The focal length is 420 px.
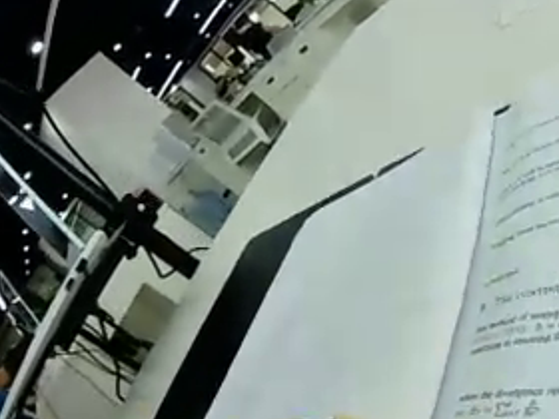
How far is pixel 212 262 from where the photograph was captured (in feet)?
1.76

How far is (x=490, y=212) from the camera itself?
16.0cm

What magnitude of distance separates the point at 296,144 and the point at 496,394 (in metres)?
0.50

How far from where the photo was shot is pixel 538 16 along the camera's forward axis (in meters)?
0.25

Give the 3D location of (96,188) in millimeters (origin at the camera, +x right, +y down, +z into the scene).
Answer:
(-261, -33, 564)

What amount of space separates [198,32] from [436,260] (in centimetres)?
565.3

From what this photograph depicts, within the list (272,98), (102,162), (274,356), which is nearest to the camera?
(274,356)

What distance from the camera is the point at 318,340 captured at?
8.28 inches

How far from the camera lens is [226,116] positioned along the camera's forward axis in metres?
3.17

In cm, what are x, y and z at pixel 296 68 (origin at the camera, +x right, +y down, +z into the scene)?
(9.8, -88.5, 254.8)

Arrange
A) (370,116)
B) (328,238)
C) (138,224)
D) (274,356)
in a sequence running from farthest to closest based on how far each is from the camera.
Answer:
(138,224), (370,116), (328,238), (274,356)

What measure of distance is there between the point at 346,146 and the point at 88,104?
4.51 metres

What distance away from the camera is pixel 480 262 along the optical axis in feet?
0.48

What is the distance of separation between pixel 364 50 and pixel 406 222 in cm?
55.4

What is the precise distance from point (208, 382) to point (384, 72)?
392 millimetres

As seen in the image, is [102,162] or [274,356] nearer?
[274,356]

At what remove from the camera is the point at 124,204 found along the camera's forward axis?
22.72 inches

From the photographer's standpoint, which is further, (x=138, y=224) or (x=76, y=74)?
(x=76, y=74)

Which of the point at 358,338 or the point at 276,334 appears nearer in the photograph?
the point at 358,338

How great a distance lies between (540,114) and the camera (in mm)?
169

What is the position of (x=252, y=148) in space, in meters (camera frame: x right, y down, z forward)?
(-0.210, -0.473, 3.252)

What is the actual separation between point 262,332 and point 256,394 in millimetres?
55

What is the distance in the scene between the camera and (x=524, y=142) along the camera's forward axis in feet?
0.55
